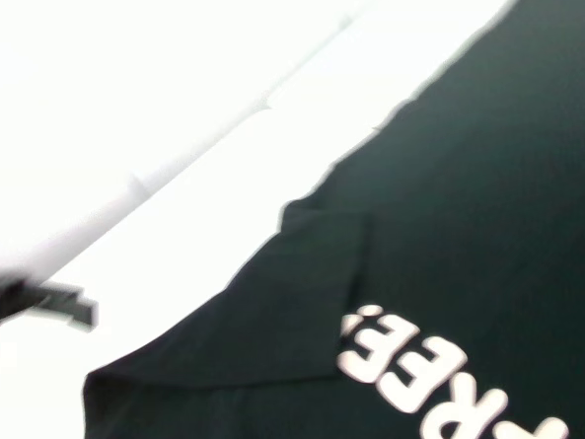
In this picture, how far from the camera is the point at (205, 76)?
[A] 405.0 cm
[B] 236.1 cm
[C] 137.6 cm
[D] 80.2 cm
D

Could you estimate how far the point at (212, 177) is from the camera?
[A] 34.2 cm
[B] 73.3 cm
B

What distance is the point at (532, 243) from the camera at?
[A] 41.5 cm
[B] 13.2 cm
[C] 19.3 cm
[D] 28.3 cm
A

